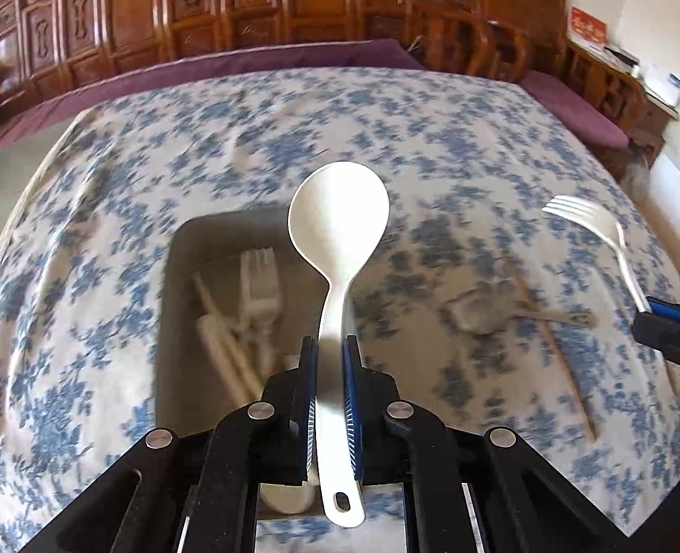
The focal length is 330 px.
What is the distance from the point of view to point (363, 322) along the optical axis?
0.842 feet

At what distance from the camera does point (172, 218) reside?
307 mm

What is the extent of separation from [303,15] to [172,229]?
3.541 ft

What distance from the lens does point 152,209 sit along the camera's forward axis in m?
0.312

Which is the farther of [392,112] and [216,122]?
[392,112]

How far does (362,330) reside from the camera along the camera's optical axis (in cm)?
25.2

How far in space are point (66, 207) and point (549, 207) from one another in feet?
2.041

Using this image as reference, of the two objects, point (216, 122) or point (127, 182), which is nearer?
point (127, 182)

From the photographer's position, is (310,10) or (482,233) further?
(310,10)

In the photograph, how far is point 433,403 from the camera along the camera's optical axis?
8.70 inches

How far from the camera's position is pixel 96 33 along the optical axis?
74.1 cm

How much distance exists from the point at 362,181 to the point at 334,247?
38mm

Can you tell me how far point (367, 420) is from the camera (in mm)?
81

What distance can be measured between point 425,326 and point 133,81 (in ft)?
3.847

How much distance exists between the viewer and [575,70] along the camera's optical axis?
0.998 metres

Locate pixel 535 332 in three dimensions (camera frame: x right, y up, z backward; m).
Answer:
(0.175, -0.051, -0.256)

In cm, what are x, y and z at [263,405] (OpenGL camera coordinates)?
(-2.0, -3.5, -8.3)

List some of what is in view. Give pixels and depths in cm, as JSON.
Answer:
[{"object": "metal spoon", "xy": [482, 312], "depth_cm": 26.6}, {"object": "white plastic spoon", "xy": [339, 220], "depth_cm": 16.9}, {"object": "wooden chopstick", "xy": [562, 361], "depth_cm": 24.0}, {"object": "grey utensil box", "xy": [180, 284], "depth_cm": 22.9}]
